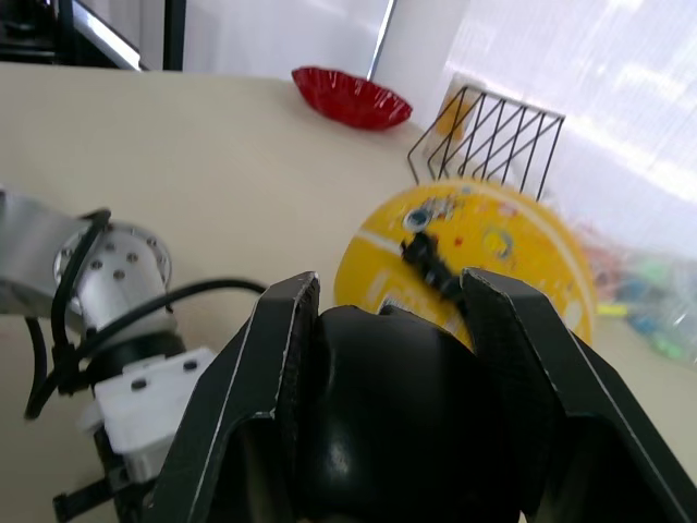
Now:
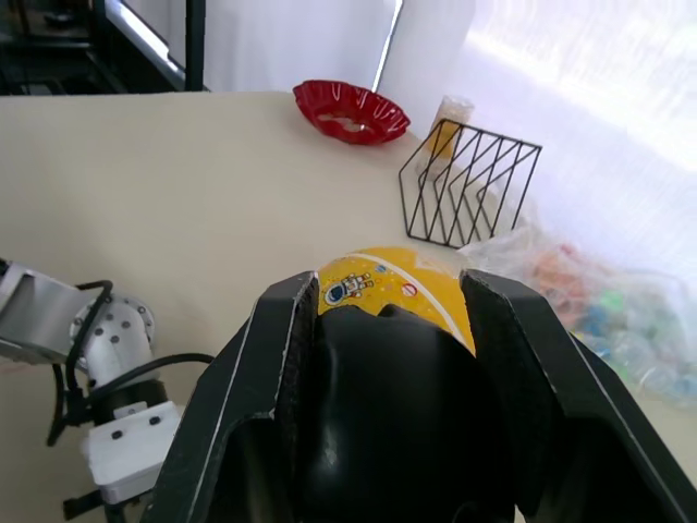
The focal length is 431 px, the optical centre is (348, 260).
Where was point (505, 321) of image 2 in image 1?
on the gripper
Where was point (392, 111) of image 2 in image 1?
[393, 99]
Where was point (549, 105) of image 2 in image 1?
[555, 88]
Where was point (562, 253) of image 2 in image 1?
[584, 231]
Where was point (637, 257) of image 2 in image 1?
[655, 237]
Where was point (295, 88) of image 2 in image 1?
[293, 72]
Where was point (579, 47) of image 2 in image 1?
[586, 28]
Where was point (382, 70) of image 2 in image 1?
[375, 64]
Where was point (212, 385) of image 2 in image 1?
on the gripper
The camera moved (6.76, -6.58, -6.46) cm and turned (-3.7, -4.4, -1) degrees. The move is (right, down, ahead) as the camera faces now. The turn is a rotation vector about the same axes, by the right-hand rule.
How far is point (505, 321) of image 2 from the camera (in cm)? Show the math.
Same point in image 1: it moves with the camera, so can't triangulate
Depth by eye ≈ 7.3 cm
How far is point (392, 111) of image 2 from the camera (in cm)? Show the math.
Same point in image 1: (393, 99)
Lens distortion: small
Corrected for the turn = (393, 99) rotated by (3.7, 4.4, 1) degrees = (432, 66)
Parallax in y = 66 - 111 = -45 px
Pixels from centre = 66 - 260 = -194 px
Depth = (focal length × move down - pixels from centre × move ahead) / parallax = (431 × (-6.58) - (-194) × (-6.46)) / (-45) = (-2835.98 - 1253.24) / (-45) = -4089.22 / (-45) = 90.9 cm
